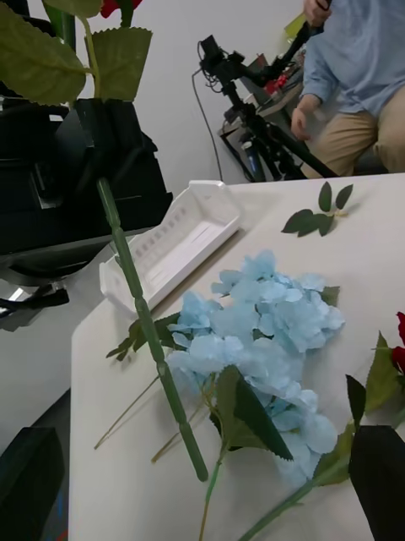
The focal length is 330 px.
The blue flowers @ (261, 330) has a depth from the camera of 0.37 m.
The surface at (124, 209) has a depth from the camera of 0.19 m.
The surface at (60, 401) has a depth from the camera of 2.56 m.
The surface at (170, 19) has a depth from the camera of 2.16 m.
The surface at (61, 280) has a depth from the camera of 0.25 m.
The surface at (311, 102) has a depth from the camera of 1.50 m.
